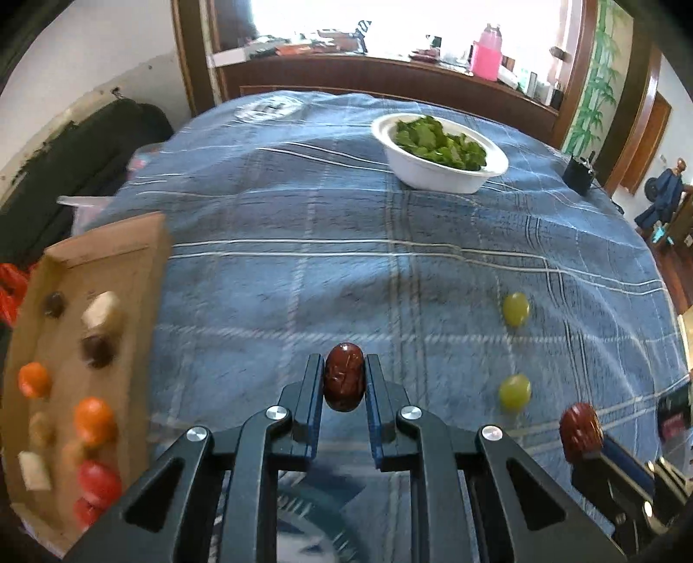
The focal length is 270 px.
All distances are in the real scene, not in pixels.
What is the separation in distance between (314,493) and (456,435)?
9.3 cm

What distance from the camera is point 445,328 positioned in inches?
6.80

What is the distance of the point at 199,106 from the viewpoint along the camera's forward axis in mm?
929

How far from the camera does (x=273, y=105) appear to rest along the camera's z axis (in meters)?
0.396

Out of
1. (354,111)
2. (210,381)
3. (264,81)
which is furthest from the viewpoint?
(264,81)

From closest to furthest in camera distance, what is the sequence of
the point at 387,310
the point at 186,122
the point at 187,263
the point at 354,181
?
the point at 387,310 → the point at 187,263 → the point at 354,181 → the point at 186,122

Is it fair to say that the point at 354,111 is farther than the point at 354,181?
Yes

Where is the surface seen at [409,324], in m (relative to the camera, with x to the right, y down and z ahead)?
(0.044, 0.021, 0.175)

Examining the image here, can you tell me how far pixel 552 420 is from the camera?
0.130 m

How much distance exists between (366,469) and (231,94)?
1225 millimetres

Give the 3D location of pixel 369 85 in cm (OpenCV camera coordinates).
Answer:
(7.1, -57.9, 57.6)

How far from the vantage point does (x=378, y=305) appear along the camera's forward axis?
0.596 ft

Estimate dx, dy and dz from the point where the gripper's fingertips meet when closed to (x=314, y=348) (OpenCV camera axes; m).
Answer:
(-0.018, 0.000, 0.034)

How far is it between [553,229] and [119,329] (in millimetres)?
440

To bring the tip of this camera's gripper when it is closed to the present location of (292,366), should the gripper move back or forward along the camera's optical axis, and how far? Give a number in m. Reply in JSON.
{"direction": "forward", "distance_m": 0.027}

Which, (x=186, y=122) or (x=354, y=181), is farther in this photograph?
(x=186, y=122)

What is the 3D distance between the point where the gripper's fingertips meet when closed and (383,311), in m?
0.060

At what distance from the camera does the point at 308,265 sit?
20.1 centimetres

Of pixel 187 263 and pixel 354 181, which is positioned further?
pixel 354 181

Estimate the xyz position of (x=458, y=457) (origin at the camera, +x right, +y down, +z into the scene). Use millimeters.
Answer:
(35, 49, 64)

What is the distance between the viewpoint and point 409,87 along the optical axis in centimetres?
54.3

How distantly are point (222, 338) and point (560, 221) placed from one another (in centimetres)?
38.3

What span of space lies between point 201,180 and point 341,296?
20.7cm

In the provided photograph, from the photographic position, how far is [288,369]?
0.157 meters

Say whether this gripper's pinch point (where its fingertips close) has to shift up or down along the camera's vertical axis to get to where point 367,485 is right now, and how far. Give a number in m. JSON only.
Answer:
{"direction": "down", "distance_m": 0.071}

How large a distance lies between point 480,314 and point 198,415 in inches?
8.10

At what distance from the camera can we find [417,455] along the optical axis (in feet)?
0.207
